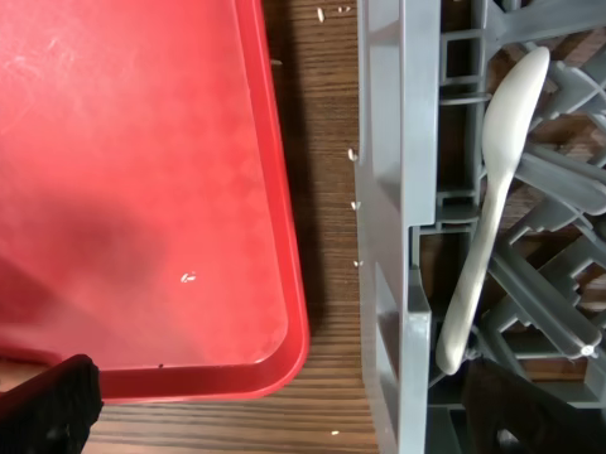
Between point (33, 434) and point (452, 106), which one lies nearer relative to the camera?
point (33, 434)

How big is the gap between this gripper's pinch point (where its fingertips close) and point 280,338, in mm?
164

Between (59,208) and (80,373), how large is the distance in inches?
7.05

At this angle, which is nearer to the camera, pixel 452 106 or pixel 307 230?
pixel 452 106

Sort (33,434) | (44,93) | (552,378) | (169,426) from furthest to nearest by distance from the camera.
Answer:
(169,426) > (552,378) > (44,93) > (33,434)

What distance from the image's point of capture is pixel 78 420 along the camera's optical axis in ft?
0.275

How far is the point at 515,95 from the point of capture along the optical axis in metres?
0.160

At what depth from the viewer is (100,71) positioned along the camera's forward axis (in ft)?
0.660

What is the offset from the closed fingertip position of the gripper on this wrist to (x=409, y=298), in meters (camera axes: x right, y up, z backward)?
(0.039, 0.012, -0.038)

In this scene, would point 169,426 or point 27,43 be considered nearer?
point 27,43

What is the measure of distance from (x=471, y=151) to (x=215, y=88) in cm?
12.8

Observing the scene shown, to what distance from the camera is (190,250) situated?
23.6 centimetres

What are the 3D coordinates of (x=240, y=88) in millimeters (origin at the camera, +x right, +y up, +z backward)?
(-31, 69, -202)

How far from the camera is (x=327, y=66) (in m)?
0.201

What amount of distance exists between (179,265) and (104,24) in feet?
0.435

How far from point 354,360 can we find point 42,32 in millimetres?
253

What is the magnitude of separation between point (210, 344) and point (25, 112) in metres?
0.171

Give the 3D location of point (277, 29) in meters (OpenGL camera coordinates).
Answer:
(-0.013, 0.095, -0.195)

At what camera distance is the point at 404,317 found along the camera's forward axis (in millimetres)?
131

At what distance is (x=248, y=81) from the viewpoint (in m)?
0.201

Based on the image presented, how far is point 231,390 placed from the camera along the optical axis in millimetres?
256

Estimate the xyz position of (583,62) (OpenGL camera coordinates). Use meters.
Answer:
(0.128, 0.076, -0.193)

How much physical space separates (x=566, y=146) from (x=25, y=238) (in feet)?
0.998

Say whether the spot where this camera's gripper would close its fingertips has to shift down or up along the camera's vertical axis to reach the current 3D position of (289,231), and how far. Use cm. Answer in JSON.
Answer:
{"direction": "up", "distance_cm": 3.2}

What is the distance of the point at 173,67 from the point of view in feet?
0.655

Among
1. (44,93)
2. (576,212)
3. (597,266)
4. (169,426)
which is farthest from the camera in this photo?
(169,426)

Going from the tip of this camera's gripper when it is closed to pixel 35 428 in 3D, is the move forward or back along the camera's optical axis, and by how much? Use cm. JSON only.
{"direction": "back", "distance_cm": 2.6}
